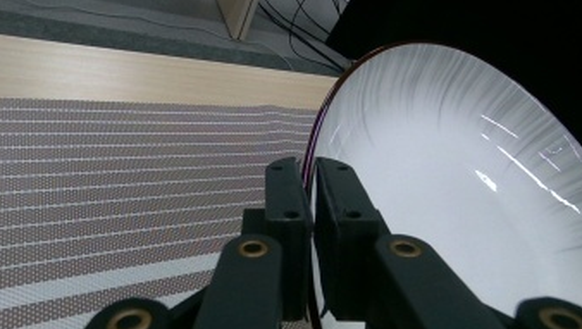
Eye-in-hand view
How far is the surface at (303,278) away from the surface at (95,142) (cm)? Around 25.4 cm
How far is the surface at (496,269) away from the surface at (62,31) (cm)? Around 144.7 cm
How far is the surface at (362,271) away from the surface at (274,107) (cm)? Around 33.2 cm
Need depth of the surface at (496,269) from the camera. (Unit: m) Around 0.179 m
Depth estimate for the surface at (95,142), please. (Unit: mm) Around 278 mm
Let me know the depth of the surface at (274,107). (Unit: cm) Around 39.6 cm
